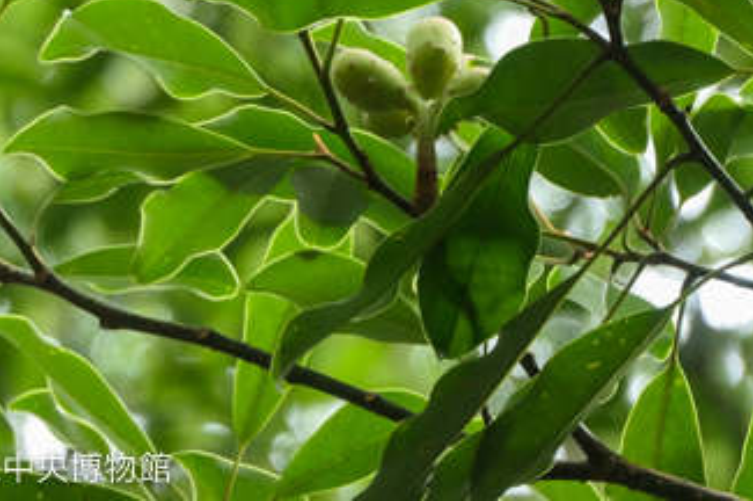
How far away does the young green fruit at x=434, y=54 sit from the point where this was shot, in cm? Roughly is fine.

48 cm

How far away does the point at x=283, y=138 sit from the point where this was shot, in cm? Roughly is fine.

50 cm

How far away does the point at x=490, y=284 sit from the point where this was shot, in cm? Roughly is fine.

45 cm

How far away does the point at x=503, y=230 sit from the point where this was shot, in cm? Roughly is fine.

45 cm

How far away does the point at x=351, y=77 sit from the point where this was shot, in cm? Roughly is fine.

48 cm

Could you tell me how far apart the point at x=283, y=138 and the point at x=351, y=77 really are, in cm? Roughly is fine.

4 cm

